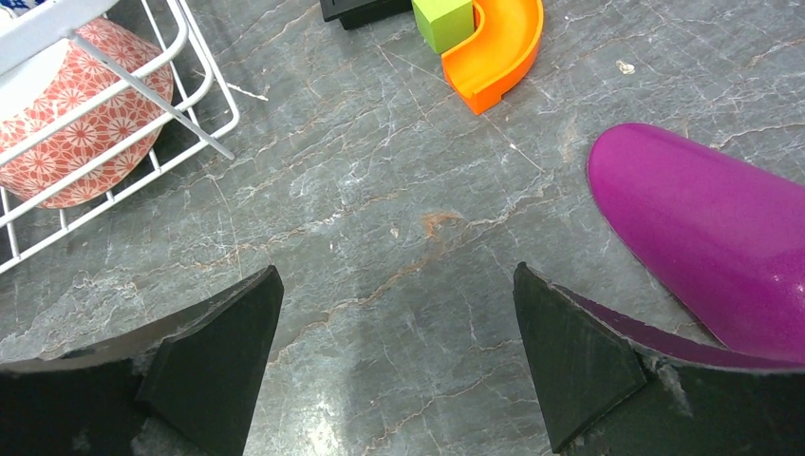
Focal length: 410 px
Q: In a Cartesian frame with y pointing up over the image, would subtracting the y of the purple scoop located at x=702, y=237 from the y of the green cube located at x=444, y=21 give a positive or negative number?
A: positive
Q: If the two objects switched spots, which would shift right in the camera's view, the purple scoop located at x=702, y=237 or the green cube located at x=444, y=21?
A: the green cube
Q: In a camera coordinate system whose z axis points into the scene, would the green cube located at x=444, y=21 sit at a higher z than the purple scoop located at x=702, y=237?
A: yes
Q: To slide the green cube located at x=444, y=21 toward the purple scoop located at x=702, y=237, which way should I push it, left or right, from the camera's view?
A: right
